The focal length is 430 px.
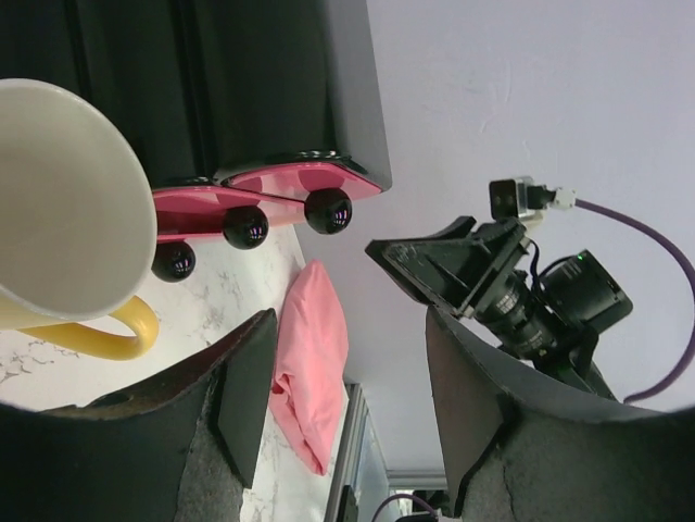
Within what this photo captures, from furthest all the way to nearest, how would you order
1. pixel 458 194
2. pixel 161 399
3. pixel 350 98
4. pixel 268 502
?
pixel 458 194 → pixel 268 502 → pixel 350 98 → pixel 161 399

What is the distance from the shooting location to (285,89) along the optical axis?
183 mm

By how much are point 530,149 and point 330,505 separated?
23.26 inches

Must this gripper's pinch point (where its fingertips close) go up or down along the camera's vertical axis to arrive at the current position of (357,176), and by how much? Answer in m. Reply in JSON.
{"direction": "up", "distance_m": 0.066}

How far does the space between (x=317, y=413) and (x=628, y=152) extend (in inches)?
21.65

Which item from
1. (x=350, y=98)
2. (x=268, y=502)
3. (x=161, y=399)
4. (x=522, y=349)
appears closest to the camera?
(x=161, y=399)

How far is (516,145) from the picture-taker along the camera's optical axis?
596 mm

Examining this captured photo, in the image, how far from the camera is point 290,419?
503 millimetres

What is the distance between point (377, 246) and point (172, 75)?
0.22 meters

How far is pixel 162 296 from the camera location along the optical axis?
13.09 inches

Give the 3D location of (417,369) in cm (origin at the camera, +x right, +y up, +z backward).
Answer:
(12.4, -20.7, -82.8)

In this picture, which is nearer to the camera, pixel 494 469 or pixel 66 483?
pixel 66 483

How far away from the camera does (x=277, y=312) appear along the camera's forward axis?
53.3 centimetres

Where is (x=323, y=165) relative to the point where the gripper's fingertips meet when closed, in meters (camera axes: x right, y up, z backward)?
(-0.012, 0.062, -0.043)

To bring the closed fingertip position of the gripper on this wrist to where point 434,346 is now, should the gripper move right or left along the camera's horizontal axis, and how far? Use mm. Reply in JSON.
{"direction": "right", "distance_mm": 27}

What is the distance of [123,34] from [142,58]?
0.01 meters

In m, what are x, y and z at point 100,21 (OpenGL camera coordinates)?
(-0.118, 0.112, -0.196)

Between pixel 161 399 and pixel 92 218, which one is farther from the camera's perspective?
pixel 92 218

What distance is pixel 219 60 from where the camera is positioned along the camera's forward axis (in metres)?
0.19

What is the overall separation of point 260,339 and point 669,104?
0.64m

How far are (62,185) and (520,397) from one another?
19.7 centimetres

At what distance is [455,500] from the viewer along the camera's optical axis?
0.11 meters

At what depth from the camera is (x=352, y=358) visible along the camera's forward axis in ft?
2.75

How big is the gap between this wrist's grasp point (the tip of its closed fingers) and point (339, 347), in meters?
0.53

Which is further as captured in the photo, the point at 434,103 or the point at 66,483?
the point at 434,103

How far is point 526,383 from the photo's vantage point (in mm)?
84

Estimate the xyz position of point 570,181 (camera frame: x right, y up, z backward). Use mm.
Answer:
(311, 117, -607)
